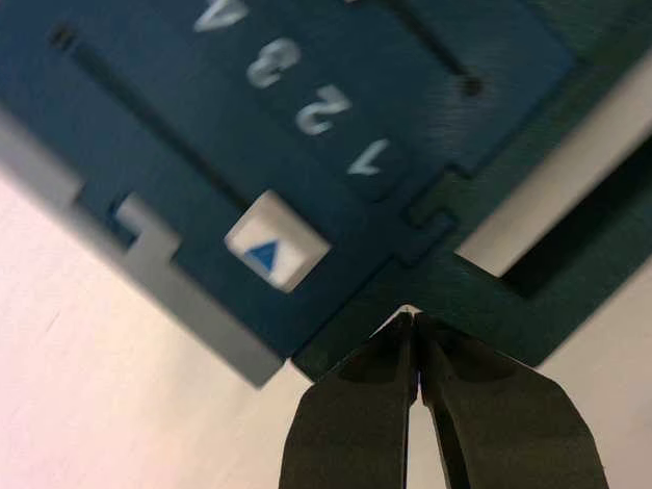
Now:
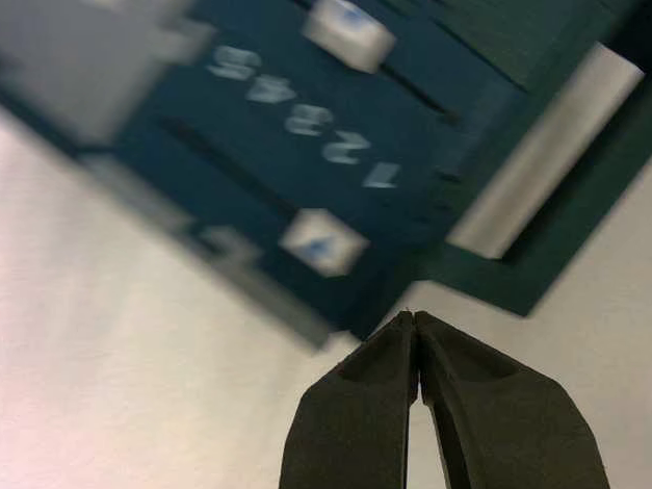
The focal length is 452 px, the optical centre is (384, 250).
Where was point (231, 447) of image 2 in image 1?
[199, 437]
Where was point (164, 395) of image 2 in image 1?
[115, 377]
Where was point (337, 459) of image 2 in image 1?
on the gripper
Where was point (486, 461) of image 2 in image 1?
on the gripper
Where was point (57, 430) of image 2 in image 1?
out of view
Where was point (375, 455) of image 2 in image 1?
on the gripper
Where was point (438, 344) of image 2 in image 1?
on the gripper
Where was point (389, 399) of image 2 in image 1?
on the gripper
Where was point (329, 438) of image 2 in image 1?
on the gripper
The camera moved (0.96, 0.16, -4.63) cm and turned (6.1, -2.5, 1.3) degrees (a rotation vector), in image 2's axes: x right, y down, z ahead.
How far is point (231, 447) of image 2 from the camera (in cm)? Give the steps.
In image 1: (199, 437)
Lens distortion: small
Without the rotation = (199, 437) rotated by (-6.1, 2.5, -1.3) degrees = (218, 497)
Parallax in y = 497 − 447 = 50 px
Pixels from centre = 497 − 250 = 247 px
Depth = (focal length × move down − pixels from centre × move ahead) / parallax = (452 × 0.16 − 247 × (-4.63)) / 50 = (72.32 − (-1143.61)) / 50 = 1215.93 / 50 = 24.3 cm
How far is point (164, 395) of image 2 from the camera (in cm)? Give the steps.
In image 1: (115, 377)
Lens distortion: small
Without the rotation = (115, 377) rotated by (-6.1, 2.5, -1.3) degrees = (135, 433)
Parallax in y = 433 − 395 = 38 px
Pixels from centre = 433 − 250 = 183 px
Depth = (focal length × move down − pixels from centre × move ahead) / parallax = (452 × 0.16 − 183 × (-4.63)) / 38 = (72.32 − (-847.29)) / 38 = 919.61 / 38 = 24.2 cm
